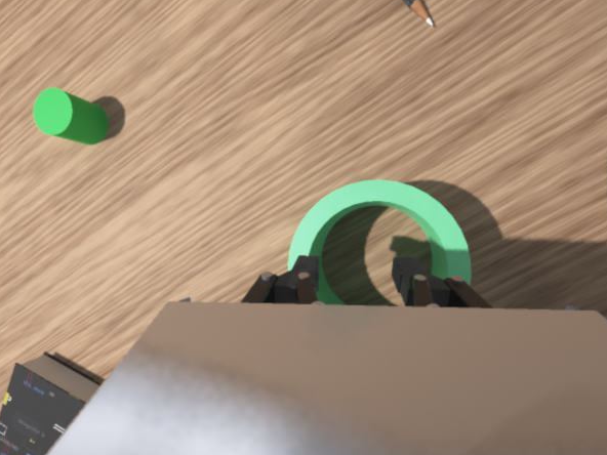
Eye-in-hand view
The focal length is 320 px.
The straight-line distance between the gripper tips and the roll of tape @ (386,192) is 0.045 m.
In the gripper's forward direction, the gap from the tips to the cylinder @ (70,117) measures 0.098 m.
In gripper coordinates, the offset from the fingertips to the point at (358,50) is 0.006 m to the right, 0.106 m up and 0.112 m forward.
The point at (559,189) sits 0.146 m from the gripper's fingertips.
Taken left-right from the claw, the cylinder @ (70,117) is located 0.196 m to the left.
